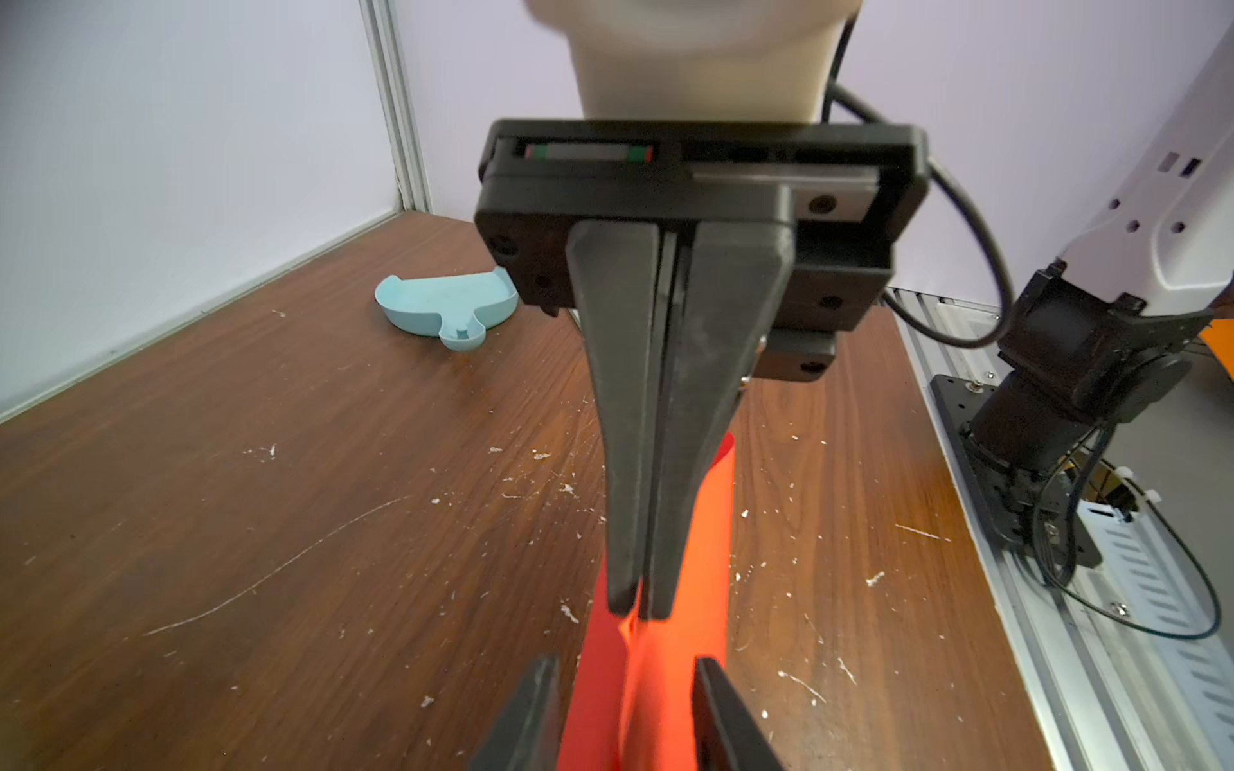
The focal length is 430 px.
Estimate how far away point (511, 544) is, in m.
0.28
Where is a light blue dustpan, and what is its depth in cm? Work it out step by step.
Location: (447, 306)
Endpoints: (387, 316), (516, 306)
Apparent span = √((516 − 387)² + (316 − 306)²) = 129 px
Physical span ≈ 12.1 cm
Depth = focal length × physical span / apparent span = 430 × 12.1 / 129 = 40.3 cm
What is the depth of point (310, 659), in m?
0.22
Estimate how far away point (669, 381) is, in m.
0.09
